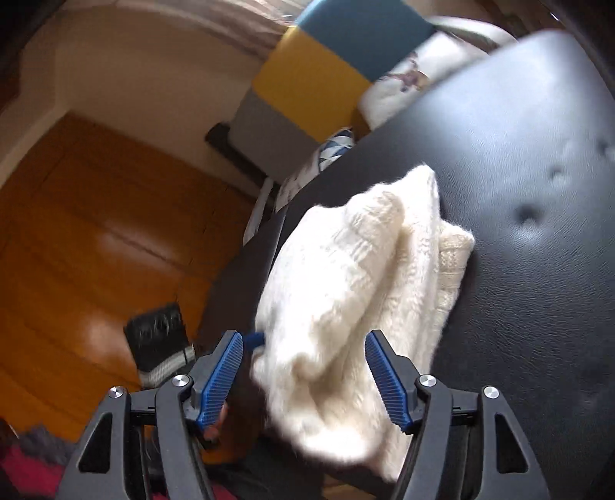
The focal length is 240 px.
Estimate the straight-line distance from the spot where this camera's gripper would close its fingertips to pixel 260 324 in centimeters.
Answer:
14.5

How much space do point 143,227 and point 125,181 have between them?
40.1cm

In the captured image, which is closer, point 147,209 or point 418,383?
point 418,383

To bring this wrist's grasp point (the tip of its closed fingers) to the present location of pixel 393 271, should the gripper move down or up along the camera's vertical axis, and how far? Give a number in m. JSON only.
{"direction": "up", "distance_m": 0.034}

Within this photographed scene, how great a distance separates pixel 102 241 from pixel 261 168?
1095 mm

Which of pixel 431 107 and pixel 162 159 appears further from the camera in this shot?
pixel 162 159

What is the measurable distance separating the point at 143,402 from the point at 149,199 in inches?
65.81

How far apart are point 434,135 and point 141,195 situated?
167.3cm

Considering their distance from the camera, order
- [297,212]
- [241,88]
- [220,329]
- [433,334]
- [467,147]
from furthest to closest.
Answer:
[241,88] → [220,329] → [297,212] → [467,147] → [433,334]

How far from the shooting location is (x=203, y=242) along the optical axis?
1.476m

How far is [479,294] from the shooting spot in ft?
0.483

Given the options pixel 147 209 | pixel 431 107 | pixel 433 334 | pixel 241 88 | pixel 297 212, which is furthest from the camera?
pixel 147 209

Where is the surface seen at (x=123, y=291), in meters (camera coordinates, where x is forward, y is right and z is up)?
(1.087, -1.043, -0.134)

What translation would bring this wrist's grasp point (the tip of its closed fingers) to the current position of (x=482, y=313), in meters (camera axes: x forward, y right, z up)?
(0.010, 0.136, 0.002)

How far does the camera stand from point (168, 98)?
1056 millimetres

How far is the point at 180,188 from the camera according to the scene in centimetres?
147.0

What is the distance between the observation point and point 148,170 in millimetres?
1345

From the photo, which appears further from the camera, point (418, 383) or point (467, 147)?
point (467, 147)

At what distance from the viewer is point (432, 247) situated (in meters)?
0.169

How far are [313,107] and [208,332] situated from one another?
40.53 inches

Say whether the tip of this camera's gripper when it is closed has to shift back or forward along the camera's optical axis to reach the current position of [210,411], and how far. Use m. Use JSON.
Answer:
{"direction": "back", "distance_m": 0.062}

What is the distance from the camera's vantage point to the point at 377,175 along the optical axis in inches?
13.37

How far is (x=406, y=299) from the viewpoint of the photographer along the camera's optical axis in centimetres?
16.7

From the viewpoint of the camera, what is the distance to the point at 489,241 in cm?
15.4

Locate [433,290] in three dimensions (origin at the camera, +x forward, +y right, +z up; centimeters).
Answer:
(16.5, 10.3, -1.7)

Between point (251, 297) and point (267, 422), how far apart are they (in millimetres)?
326

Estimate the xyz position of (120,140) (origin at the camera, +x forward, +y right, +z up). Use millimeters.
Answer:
(1225, -1428, 1003)
